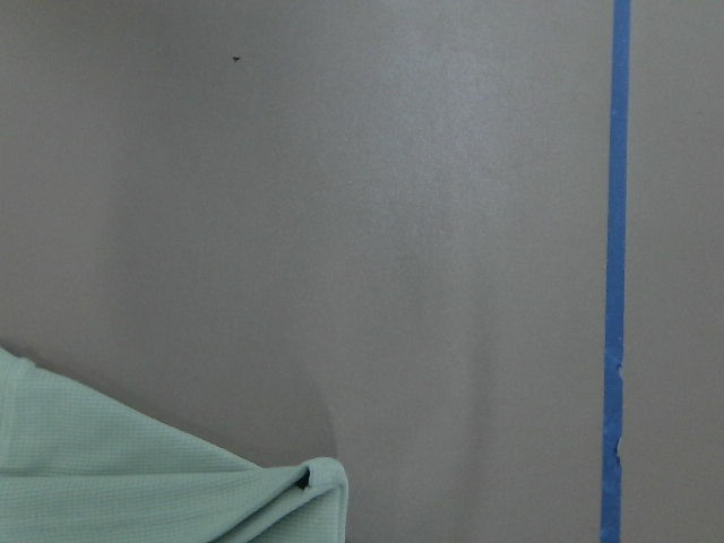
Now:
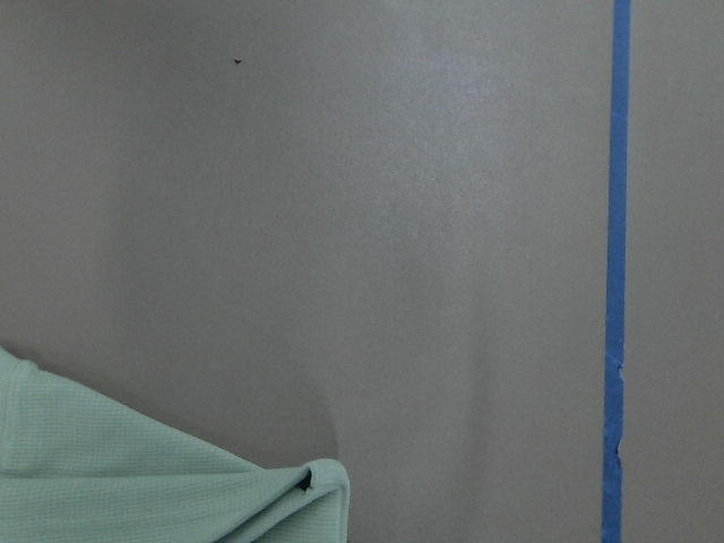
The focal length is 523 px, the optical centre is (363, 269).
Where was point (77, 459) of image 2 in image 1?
[74, 458]
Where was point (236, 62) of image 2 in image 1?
[235, 59]
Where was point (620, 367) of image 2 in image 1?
[620, 365]
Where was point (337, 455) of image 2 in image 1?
[336, 454]
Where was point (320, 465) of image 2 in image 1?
[319, 464]
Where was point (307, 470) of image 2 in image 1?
[305, 468]
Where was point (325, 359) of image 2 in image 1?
[323, 357]
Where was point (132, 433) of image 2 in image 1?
[130, 432]
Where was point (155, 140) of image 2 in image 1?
[153, 138]
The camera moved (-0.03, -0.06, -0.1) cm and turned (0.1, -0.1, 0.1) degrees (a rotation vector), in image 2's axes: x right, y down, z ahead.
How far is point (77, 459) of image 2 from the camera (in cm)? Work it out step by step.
Same point in image 1: (74, 458)
Lens distortion: small
Corrected for the turn = (74, 458) rotated by (-0.1, 0.1, -0.1) degrees = (75, 459)
Shift in x = 75 − 77 = -2 px, too small to triangulate
Depth by eye ≈ 24.9 cm
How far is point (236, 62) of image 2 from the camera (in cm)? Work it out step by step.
Same point in image 1: (235, 59)
Lens distortion: small
Corrected for the turn = (235, 59) rotated by (-0.1, 0.1, -0.1) degrees = (236, 60)
Shift in y = 60 − 62 = -2 px, too small to triangulate
Depth by eye ≈ 28.9 cm
